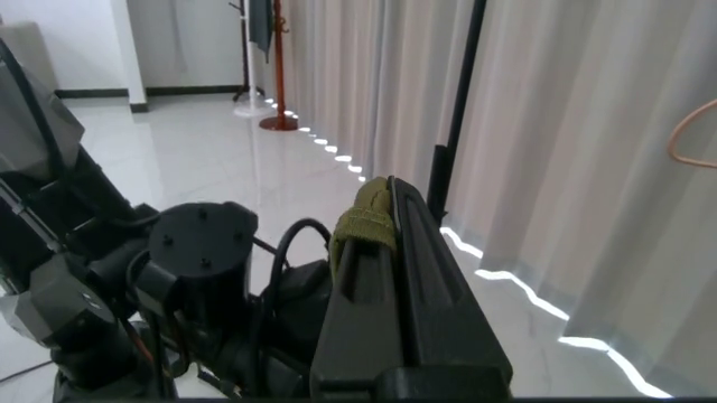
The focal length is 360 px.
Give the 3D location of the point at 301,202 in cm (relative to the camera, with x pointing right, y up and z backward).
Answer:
(-31.3, 0.7, -206.2)

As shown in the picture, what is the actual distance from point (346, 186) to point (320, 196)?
183mm

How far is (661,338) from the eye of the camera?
3.425 ft

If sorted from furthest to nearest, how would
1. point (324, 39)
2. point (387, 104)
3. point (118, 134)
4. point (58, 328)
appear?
point (118, 134)
point (324, 39)
point (387, 104)
point (58, 328)

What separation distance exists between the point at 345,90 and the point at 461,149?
1.05 meters

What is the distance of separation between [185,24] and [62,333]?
4.00 m

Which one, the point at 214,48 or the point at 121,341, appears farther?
the point at 214,48

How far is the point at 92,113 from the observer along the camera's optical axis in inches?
139.31

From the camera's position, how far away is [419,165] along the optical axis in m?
1.83

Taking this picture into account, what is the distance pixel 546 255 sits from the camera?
134.0 centimetres

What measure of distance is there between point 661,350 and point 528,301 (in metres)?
0.43

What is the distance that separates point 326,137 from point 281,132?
0.49m

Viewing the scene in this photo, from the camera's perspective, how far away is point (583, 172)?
3.779ft

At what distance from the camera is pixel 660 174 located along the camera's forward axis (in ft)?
3.17

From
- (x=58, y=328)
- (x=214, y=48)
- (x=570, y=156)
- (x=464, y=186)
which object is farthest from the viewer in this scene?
(x=214, y=48)

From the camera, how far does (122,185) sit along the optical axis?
2.24 m

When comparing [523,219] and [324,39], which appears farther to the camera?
[324,39]

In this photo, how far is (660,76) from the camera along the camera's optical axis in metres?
0.94

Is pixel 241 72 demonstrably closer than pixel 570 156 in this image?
No

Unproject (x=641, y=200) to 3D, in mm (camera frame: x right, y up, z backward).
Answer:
(803, 7, -1015)

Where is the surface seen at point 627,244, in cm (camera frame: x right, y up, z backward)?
(80.6, -12.3, -107.0)

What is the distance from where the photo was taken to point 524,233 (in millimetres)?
1427

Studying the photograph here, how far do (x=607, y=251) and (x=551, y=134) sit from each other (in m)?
0.42
